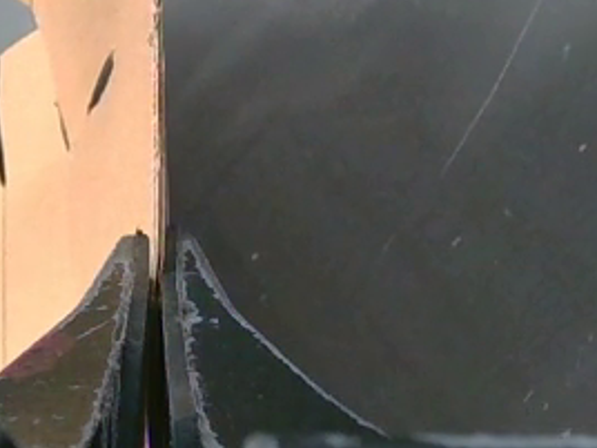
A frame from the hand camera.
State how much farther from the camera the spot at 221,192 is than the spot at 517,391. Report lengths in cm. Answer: Approx. 6.6 cm
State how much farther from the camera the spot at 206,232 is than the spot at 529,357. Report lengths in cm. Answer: Approx. 6.9 cm
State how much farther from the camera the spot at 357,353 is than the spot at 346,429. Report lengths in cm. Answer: Approx. 22.5 cm
